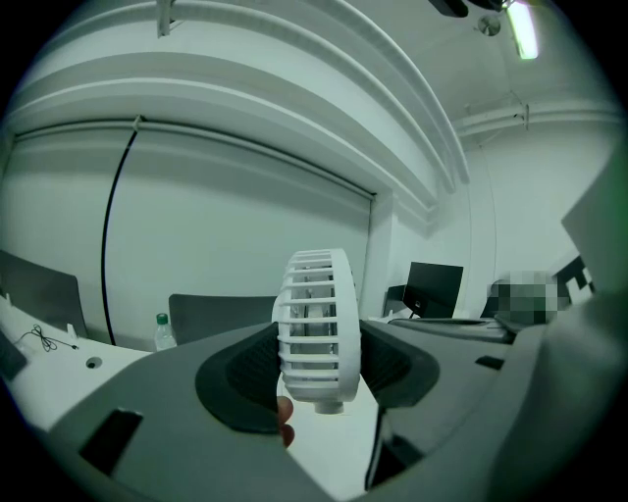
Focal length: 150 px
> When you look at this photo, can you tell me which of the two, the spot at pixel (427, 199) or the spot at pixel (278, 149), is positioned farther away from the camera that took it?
the spot at pixel (427, 199)
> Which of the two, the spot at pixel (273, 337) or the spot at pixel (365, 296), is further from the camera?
the spot at pixel (365, 296)
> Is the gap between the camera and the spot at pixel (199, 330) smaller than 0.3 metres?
no
